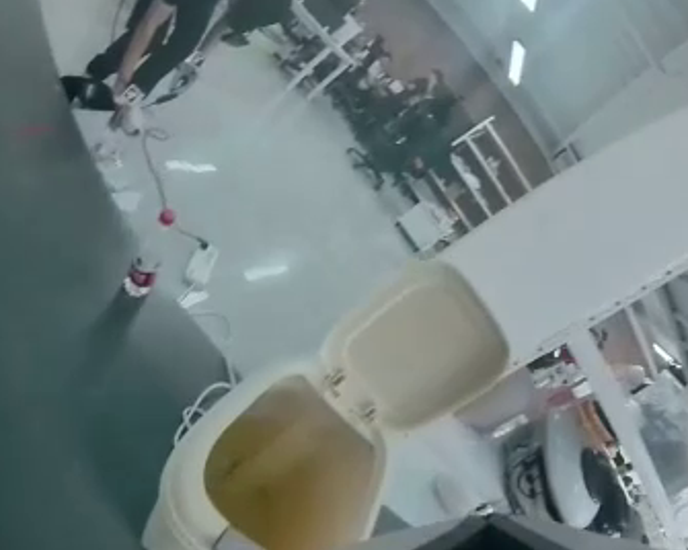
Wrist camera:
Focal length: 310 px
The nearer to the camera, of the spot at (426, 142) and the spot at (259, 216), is the spot at (259, 216).
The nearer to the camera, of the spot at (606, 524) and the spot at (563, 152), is the spot at (606, 524).
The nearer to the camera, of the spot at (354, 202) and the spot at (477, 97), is the spot at (354, 202).
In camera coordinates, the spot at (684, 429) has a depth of 0.54 m.
